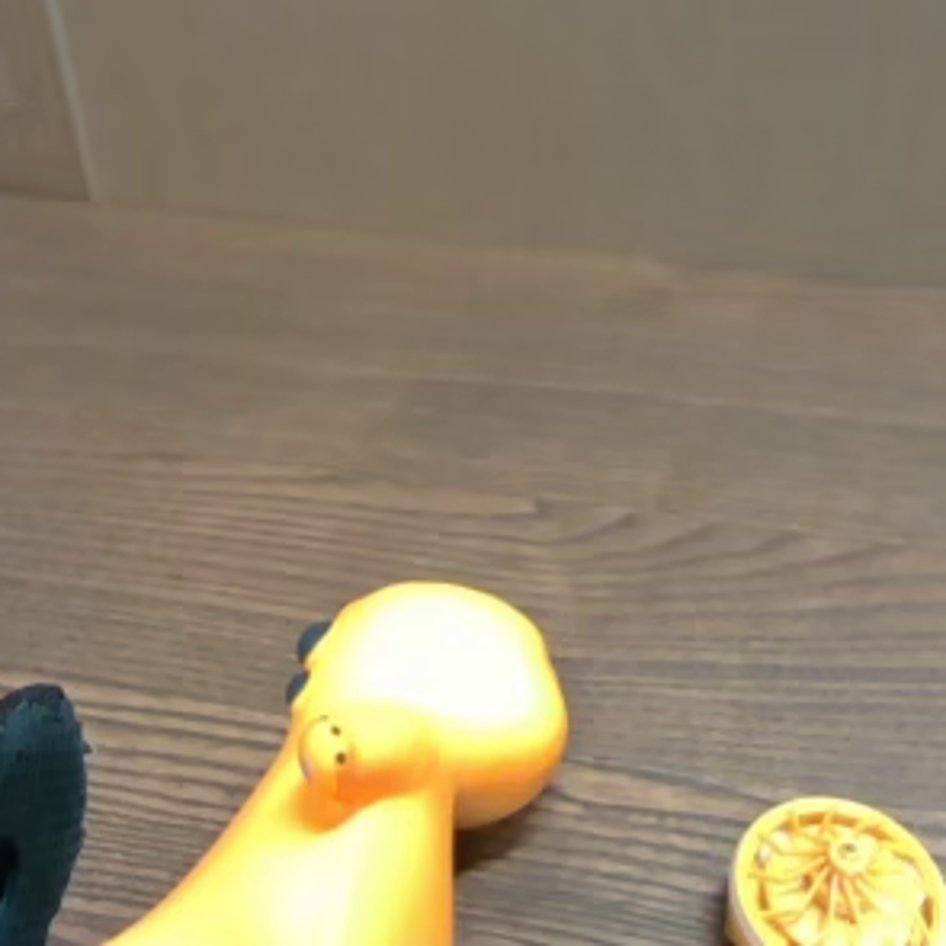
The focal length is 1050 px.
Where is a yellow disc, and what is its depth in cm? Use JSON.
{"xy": [832, 870], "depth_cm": 25.0}
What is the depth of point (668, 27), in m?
0.55
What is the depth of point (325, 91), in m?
0.60
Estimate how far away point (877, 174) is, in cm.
57.5
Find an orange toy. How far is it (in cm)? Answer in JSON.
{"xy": [424, 735], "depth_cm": 23.2}
